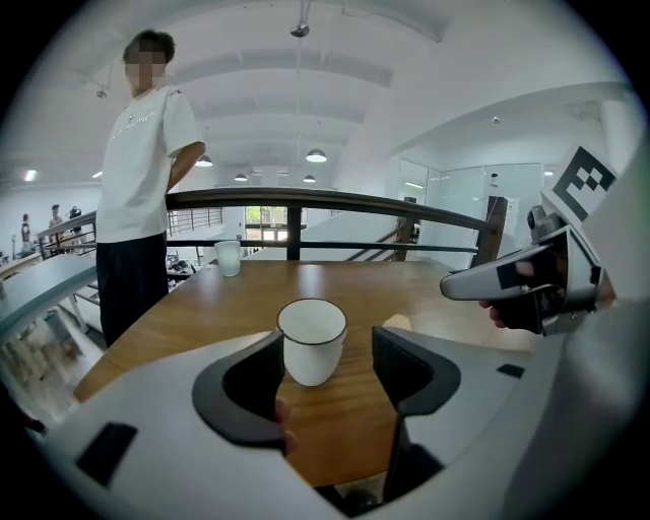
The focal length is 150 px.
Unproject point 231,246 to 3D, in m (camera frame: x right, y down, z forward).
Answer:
(-0.295, -0.033, 0.430)

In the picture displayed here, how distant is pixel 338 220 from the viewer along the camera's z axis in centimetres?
200.4

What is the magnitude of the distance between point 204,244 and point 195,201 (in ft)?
0.631

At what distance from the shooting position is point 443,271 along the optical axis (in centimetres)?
59.7

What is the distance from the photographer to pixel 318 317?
183mm

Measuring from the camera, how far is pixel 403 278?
0.505 m

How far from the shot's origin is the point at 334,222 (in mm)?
1983

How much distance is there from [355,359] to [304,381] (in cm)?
8.9

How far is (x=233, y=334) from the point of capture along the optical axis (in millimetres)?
227

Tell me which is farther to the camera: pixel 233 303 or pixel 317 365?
pixel 233 303

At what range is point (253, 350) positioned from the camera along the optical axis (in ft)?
0.180

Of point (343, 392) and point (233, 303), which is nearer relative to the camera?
point (343, 392)

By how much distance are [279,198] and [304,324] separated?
1.766ft

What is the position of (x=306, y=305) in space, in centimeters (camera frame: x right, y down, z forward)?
(-2.5, 5.9, 18.3)

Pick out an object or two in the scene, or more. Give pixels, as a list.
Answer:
- cup (313,341)

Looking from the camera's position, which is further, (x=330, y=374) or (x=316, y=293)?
(x=316, y=293)

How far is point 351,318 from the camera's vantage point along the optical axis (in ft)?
0.978

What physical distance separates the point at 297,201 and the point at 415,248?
2.251ft
